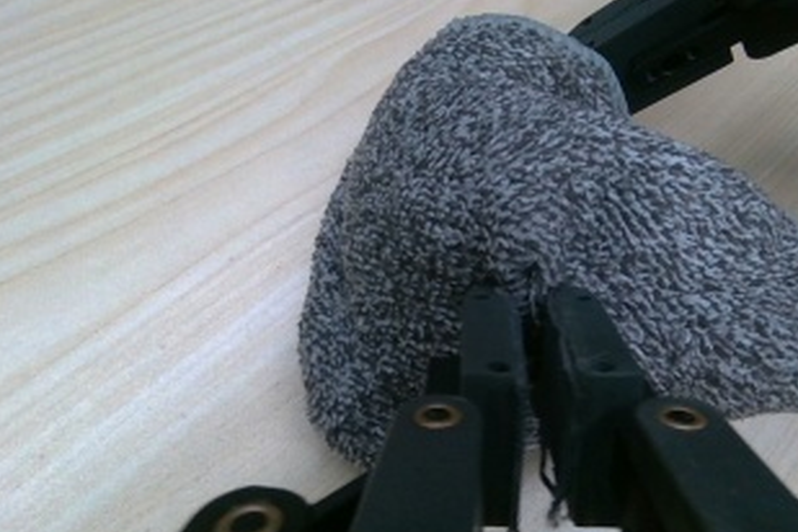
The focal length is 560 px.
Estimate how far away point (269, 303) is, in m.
0.148
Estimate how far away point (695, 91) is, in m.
0.222
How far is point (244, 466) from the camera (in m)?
0.128
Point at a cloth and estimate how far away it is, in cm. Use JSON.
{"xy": [551, 225], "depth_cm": 9.2}
